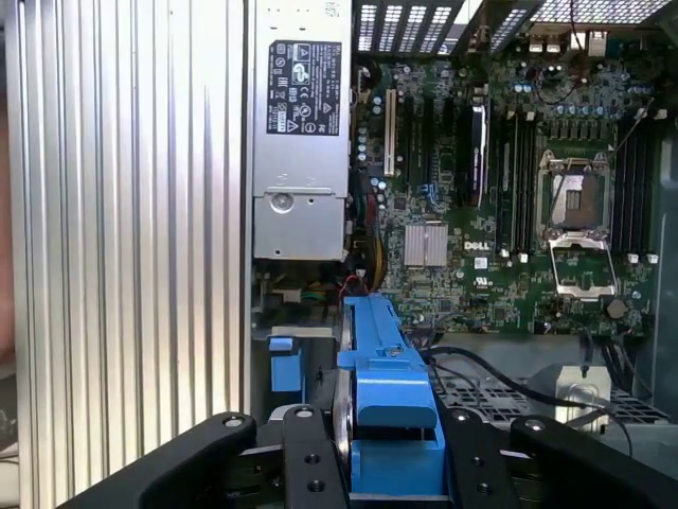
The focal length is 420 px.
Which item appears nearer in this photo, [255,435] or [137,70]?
[255,435]

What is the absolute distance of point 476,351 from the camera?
463 mm

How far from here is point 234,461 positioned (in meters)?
0.10

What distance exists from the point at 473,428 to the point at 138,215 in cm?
46.5

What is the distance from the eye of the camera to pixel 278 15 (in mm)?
289

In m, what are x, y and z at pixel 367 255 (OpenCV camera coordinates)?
(0.027, -0.005, 0.389)

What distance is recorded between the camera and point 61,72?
46.3 cm

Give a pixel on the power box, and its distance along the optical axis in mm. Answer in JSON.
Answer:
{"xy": [301, 138], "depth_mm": 294}

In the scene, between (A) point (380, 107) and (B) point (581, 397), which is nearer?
(B) point (581, 397)

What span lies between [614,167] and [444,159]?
0.600 ft

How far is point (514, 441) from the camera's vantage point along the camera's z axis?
0.10 metres

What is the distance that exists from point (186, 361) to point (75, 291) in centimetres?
15.1

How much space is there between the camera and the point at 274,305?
12.92 inches

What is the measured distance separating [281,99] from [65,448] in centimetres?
46.8

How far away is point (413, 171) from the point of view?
442 mm

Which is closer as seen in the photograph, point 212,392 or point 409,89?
point 409,89

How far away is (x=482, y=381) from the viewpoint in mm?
461

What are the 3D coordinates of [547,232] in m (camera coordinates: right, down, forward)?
(0.220, -0.029, 0.439)
